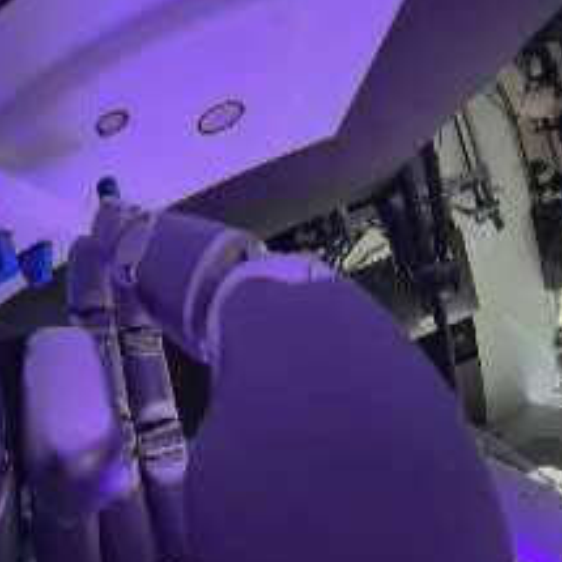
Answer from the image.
point (129,116) depth value:
4.6 inches
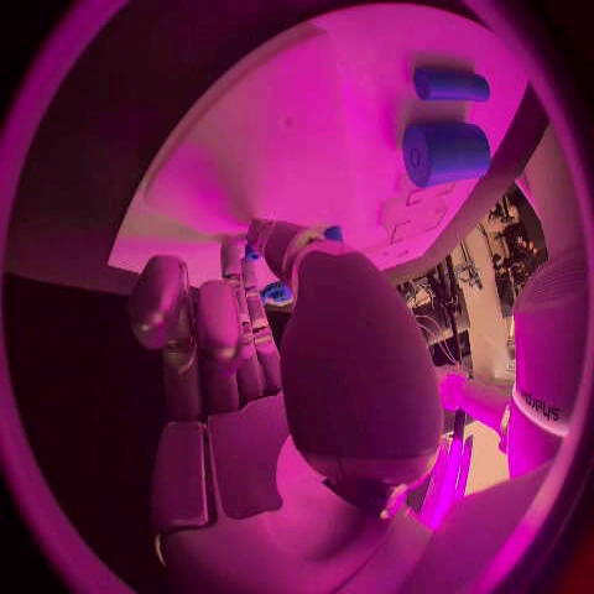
point (191,224) depth value:
4.0 inches
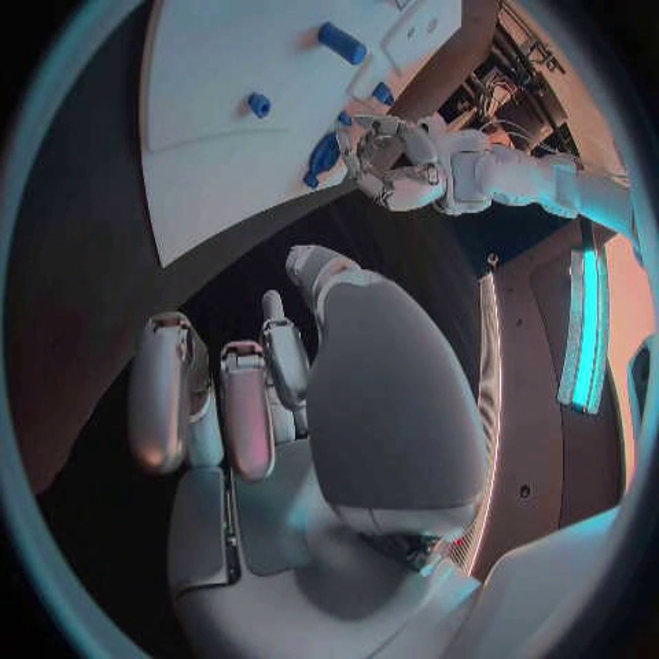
point (179,290) depth value:
8.7 inches
